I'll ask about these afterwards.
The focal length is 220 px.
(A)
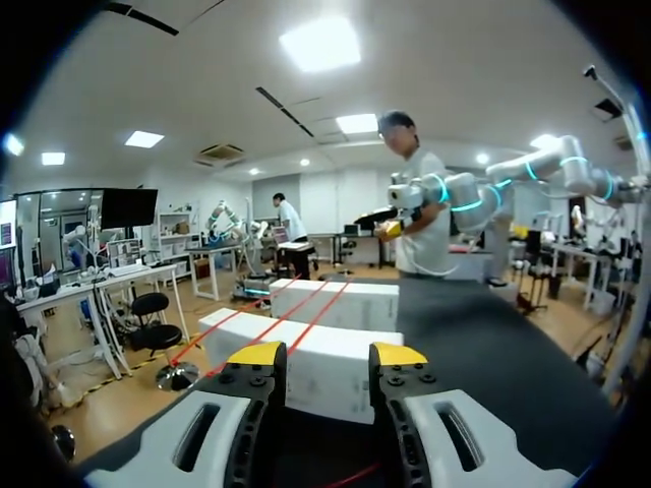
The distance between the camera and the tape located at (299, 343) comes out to 0.2 metres.
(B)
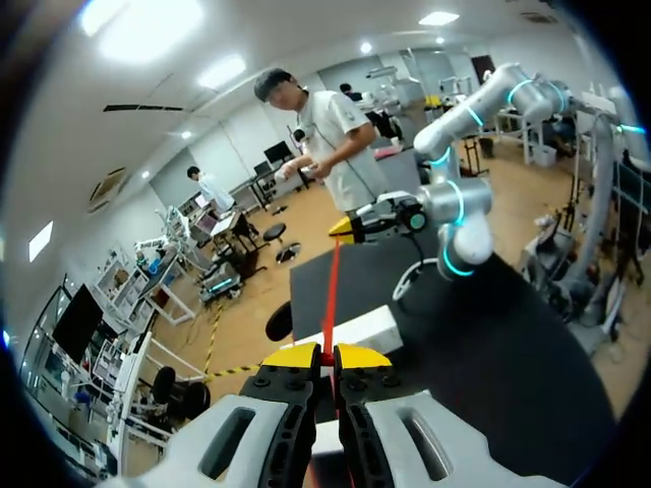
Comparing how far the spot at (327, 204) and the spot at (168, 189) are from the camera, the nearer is the spot at (327, 204).
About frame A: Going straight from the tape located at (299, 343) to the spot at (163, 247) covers 4.6 metres.
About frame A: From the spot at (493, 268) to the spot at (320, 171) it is 4.7 metres.
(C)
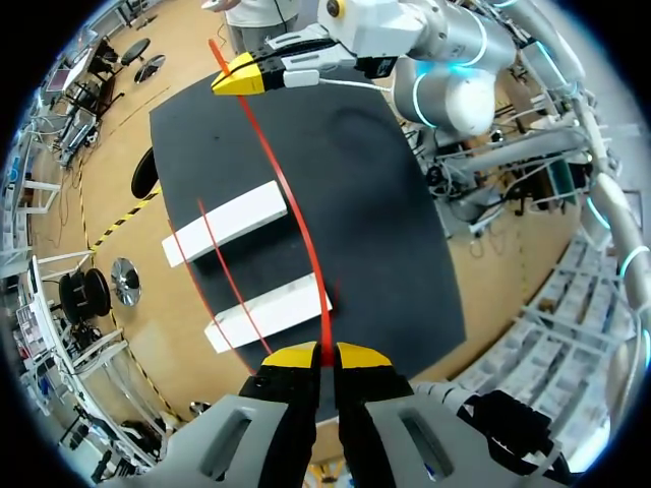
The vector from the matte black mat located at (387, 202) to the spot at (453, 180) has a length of 1.0 metres.
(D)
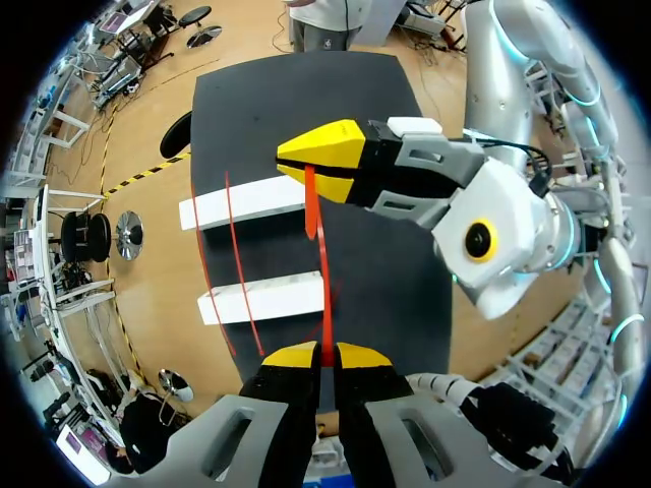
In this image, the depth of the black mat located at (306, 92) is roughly 0.5 metres.
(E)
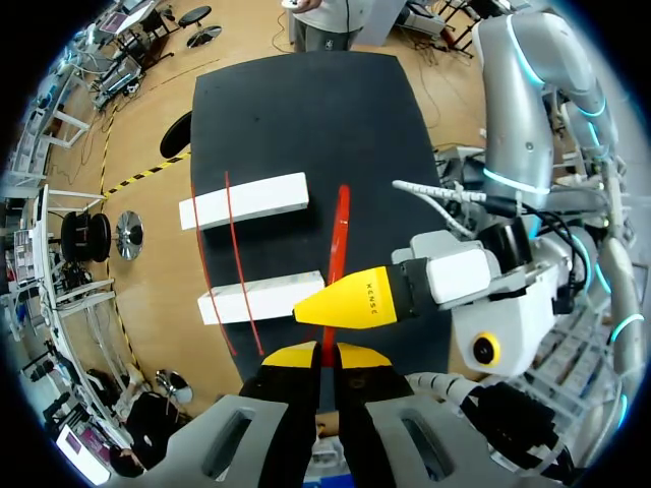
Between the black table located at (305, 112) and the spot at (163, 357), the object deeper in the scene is the spot at (163, 357).
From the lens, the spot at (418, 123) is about 0.5 metres away.
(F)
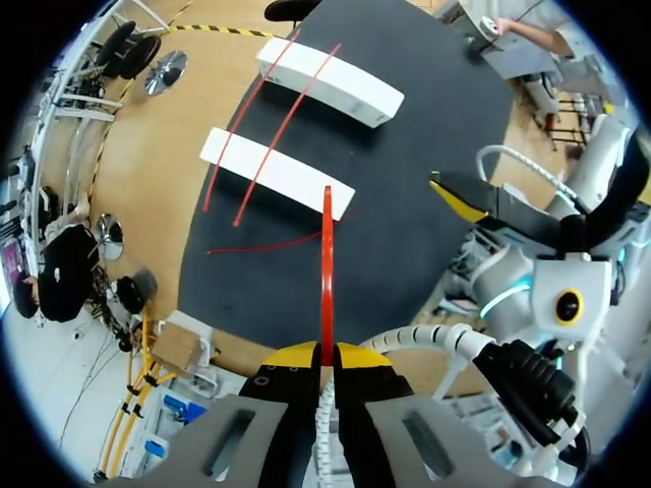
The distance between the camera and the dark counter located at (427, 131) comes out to 0.4 metres.
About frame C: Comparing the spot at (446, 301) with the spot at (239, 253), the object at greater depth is the spot at (446, 301).
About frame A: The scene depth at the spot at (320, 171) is 5.5 metres.
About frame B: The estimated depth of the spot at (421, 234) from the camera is 0.8 metres.
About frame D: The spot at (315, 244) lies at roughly 0.5 metres from the camera.
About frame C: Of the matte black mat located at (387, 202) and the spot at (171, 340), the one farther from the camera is the spot at (171, 340).
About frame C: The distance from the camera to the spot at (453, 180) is 1.2 metres.
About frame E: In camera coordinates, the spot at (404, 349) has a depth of 0.6 metres.
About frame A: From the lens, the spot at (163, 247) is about 3.4 metres away.
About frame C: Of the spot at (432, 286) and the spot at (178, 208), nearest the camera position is the spot at (178, 208).
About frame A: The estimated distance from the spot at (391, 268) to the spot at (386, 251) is 0.6 metres.
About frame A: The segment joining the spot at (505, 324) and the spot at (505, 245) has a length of 2.3 metres.
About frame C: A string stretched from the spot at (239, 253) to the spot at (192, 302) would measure 1.0 metres.
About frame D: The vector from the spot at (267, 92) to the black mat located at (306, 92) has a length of 0.1 metres.
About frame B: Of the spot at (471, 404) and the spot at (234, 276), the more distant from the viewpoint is the spot at (234, 276).
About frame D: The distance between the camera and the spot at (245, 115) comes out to 0.5 metres.
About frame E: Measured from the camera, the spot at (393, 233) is 0.6 metres away.
